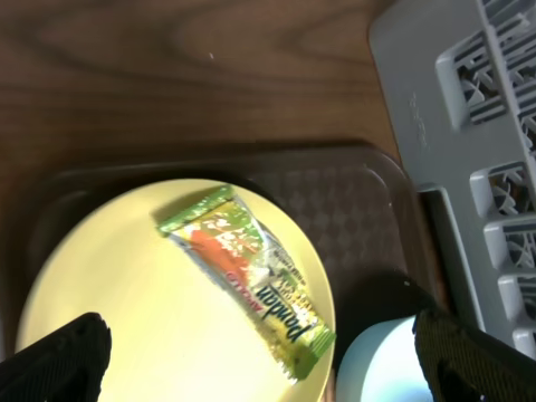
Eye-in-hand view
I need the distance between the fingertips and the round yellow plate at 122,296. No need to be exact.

About 15 cm from the round yellow plate at 122,296.

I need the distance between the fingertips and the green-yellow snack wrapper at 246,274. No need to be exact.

About 15 cm from the green-yellow snack wrapper at 246,274.

